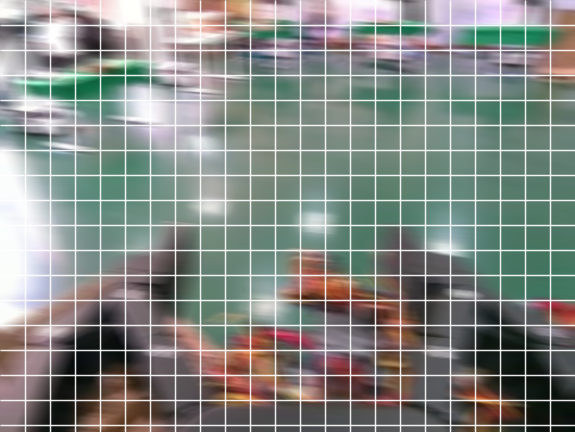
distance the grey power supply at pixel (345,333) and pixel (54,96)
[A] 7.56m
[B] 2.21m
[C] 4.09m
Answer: C
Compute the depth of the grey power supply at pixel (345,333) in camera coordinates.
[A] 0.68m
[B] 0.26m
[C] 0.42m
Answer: C
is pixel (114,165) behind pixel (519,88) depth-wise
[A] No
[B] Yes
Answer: A
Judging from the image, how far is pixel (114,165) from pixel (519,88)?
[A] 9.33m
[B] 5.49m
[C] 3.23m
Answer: B
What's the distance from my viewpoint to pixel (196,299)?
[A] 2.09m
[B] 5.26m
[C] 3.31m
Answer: A
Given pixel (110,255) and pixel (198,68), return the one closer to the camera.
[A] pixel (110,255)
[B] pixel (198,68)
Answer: A
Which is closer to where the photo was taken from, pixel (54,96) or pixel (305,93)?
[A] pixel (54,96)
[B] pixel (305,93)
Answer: A
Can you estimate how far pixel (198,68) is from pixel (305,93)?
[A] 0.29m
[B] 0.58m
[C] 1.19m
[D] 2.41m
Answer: D
